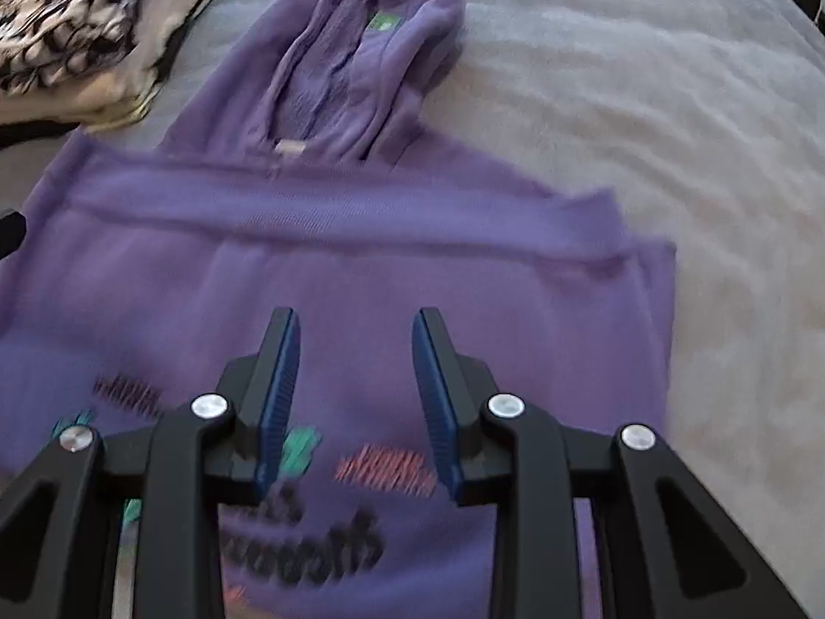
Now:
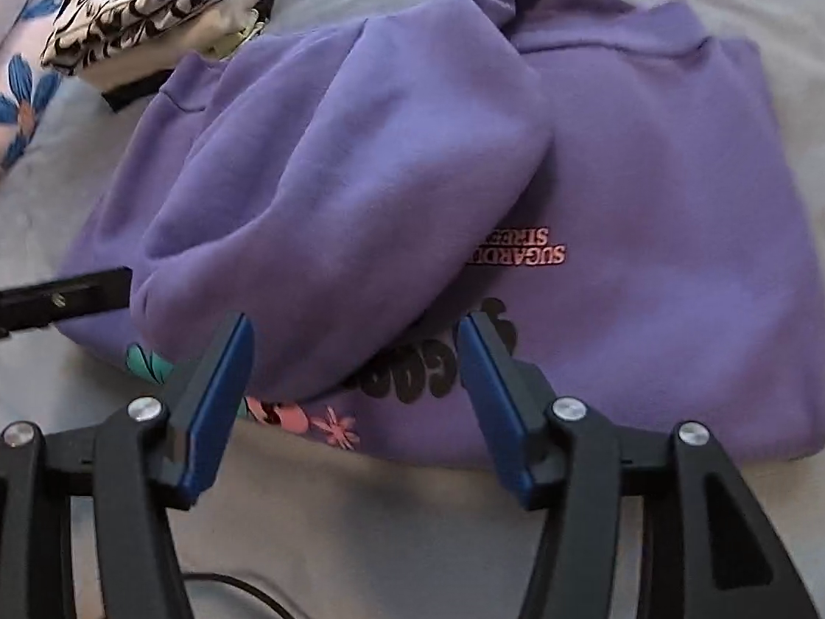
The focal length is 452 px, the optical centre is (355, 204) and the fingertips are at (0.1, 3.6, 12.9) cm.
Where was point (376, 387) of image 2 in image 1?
[260, 571]
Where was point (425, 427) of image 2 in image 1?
[305, 602]
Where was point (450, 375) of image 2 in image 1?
[326, 568]
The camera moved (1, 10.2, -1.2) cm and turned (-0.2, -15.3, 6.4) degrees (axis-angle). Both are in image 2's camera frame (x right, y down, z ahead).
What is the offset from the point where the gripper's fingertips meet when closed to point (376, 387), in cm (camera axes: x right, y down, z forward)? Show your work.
In image 1: (260, 571)
Lens distortion: too large to triangulate
Estimated depth ≈ 17.8 cm
Right of the camera ≈ 0.8 cm
Down from the camera ≈ 7.6 cm
Offset = (right, down, depth) - fingertips = (0.8, 7.6, 17.8) - (0.1, 3.6, 12.9) = (0.7, 4.0, 4.9) cm
Would the fingertips close on that exact spot? no
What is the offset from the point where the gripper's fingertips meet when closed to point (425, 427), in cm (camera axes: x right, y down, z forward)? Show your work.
In image 1: (305, 602)
Lens distortion: too large to triangulate
Estimated depth ≈ 16.1 cm
Right of the camera ≈ 2.7 cm
Down from the camera ≈ 8.8 cm
Offset = (right, down, depth) - fingertips = (2.7, 8.8, 16.1) - (0.1, 3.6, 12.9) = (2.6, 5.2, 3.2) cm
Would the fingertips close on that exact spot? no
